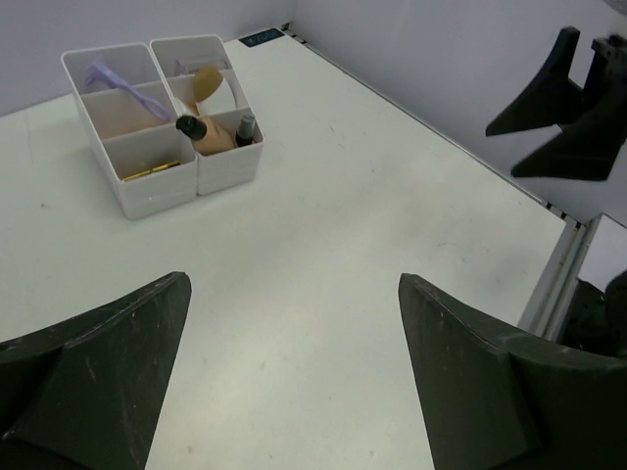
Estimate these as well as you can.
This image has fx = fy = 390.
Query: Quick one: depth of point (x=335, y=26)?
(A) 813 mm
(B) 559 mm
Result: (A) 813 mm
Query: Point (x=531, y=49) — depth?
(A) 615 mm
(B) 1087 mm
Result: (A) 615 mm
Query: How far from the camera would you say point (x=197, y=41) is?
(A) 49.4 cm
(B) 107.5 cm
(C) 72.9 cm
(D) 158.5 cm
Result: (A) 49.4 cm
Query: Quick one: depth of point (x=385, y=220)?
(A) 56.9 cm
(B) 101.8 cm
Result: (A) 56.9 cm
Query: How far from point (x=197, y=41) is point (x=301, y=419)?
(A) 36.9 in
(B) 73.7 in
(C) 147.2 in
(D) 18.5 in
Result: (D) 18.5 in
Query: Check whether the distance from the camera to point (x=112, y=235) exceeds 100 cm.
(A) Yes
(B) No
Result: (B) No
